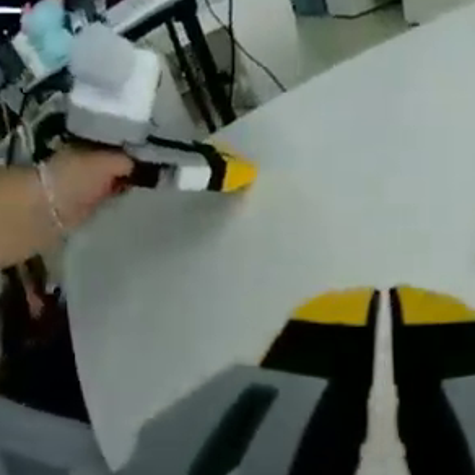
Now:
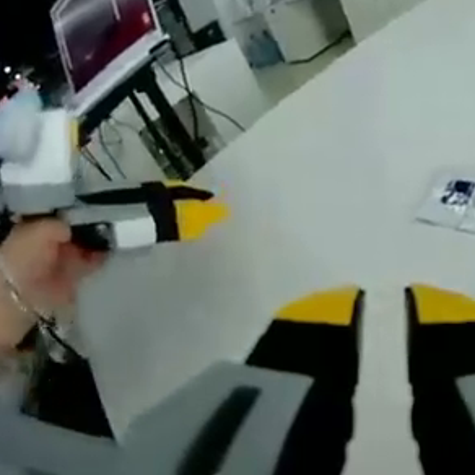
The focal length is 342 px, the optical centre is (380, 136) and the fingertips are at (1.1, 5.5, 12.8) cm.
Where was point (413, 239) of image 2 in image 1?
[473, 289]
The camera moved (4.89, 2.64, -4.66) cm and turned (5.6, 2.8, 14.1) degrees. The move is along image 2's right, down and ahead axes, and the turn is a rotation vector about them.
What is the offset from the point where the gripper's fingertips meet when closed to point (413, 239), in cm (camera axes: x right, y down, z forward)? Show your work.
Match in image 1: (473, 289)
Lens distortion: too large to triangulate
Depth by eye ≈ 22.1 cm
Right of the camera ≈ 2.3 cm
Down from the camera ≈ 6.9 cm
From the fingertips = (right, down, depth) − fingertips = (2.3, 6.9, 22.1) − (1.1, 5.5, 12.8) = (1.2, 1.4, 9.3) cm
Between the fingers? no
